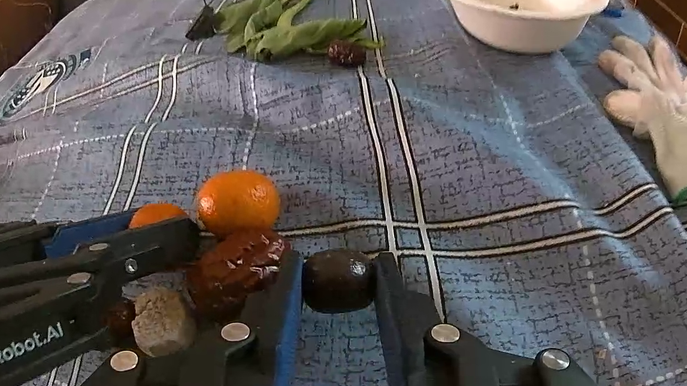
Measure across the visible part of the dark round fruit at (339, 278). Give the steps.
Real size ~ 2.3 cm
Endpoints: (339, 249), (339, 313)
Apparent size = 313 - 249 = 64 px
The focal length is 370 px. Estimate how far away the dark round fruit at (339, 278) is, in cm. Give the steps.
Distance = focal length * real size / apparent size = 370 * 2.3 / 64 = 13.3 cm
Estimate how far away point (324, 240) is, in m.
0.158
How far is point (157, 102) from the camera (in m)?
0.250
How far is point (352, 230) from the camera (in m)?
0.158
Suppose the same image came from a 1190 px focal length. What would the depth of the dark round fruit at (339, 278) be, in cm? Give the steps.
Distance = focal length * real size / apparent size = 1190 * 2.3 / 64 = 42.8 cm
